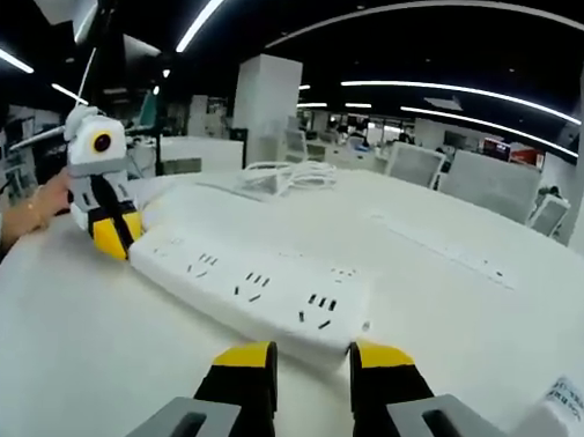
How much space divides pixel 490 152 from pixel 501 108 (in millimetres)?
1026

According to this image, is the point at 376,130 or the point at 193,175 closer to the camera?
the point at 193,175

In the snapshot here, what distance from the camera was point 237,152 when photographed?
2.144 meters

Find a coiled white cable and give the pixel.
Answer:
(285, 175)

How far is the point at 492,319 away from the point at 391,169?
5.226 ft

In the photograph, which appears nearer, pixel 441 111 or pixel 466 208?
pixel 466 208

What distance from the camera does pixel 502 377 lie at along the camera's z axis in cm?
9.5

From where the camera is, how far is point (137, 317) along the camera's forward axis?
138 mm

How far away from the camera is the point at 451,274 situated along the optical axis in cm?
23.7

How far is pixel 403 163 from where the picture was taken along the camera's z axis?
1565 millimetres

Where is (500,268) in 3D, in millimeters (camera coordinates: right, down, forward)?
(302, 67, 255)

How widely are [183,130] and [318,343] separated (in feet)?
18.903

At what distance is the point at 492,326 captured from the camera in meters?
0.147

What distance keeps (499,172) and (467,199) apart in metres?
0.194

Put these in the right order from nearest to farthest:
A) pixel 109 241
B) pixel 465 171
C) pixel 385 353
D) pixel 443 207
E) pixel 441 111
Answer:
pixel 385 353 < pixel 109 241 < pixel 443 207 < pixel 465 171 < pixel 441 111

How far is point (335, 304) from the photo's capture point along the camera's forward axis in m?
0.147

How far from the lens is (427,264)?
25.9 cm

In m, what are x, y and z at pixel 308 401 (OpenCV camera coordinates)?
(0.006, 0.094, 0.099)
